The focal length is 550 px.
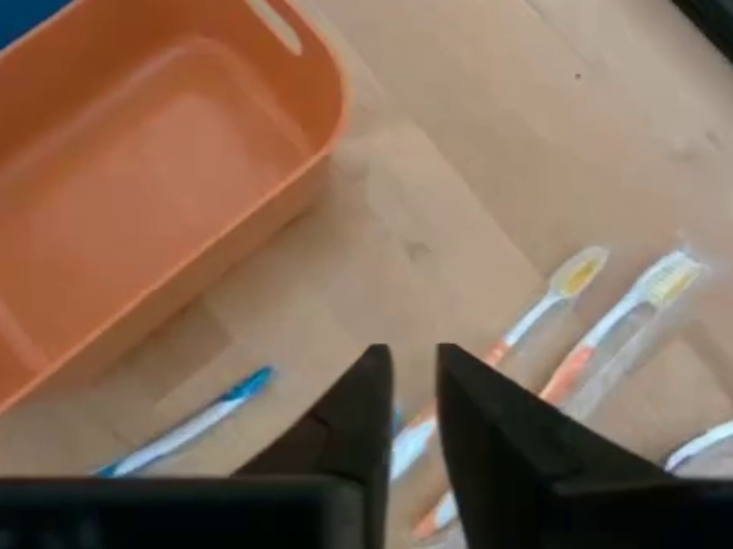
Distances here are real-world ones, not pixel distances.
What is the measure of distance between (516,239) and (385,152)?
8.2cm

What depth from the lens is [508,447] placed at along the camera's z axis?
67mm

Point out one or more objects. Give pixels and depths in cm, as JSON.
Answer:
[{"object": "orange-handled toothbrush", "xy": [553, 298], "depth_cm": 27.1}]

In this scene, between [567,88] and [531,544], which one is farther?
[567,88]

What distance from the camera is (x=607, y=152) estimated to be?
286mm

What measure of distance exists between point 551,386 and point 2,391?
0.831 ft

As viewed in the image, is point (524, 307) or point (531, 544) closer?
point (531, 544)

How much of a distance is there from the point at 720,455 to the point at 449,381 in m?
0.234

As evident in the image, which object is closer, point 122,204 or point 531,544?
point 531,544

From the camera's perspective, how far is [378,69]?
0.971ft

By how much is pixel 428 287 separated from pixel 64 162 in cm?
20.0

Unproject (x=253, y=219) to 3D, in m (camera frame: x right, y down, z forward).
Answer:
(-0.043, -0.021, 0.207)

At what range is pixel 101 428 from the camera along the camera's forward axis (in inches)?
10.18

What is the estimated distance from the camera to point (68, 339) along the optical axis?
0.263 meters

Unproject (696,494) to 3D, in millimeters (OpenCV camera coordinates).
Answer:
(22, 14, 36)

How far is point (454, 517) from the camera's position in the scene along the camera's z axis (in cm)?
25.2

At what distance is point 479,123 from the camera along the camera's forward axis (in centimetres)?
29.0

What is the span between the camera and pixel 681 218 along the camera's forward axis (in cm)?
27.9
